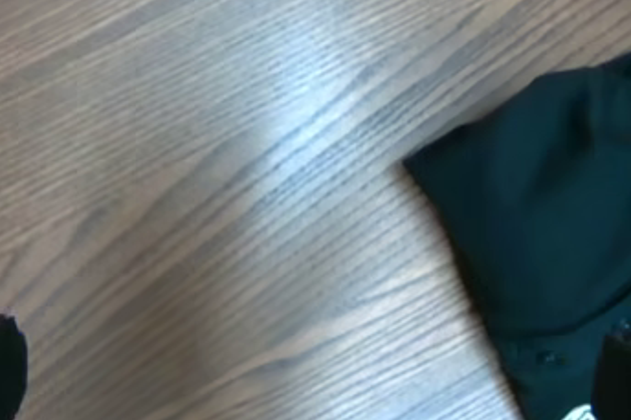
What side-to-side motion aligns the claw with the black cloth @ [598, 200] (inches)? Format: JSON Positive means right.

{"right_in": 6}

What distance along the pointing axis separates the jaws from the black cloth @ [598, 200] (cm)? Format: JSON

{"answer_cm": 20}

